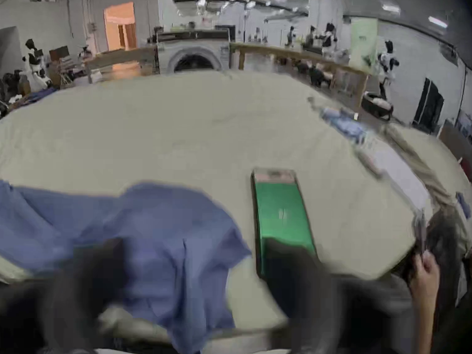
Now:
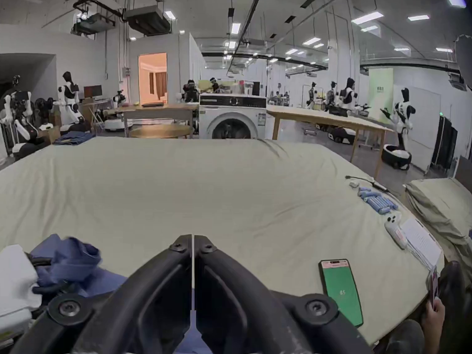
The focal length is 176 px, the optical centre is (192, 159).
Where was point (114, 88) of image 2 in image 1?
[80, 46]
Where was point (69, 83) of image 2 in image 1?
[33, 49]
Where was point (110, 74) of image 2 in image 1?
[75, 33]
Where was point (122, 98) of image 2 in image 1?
[88, 53]
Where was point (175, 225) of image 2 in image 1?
[100, 143]
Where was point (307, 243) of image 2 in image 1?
[242, 152]
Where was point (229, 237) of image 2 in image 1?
[148, 146]
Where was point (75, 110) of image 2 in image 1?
[42, 75]
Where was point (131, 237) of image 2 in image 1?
[59, 159]
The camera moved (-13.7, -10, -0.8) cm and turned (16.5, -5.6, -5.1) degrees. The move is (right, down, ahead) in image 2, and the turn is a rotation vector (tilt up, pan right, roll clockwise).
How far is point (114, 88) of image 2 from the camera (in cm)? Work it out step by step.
In image 1: (80, 46)
Lens distortion: too large to triangulate
Estimated depth ~ 540.8 cm
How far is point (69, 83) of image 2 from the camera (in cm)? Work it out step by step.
In image 1: (33, 49)
Lens distortion: too large to triangulate
Estimated depth ~ 296.5 cm
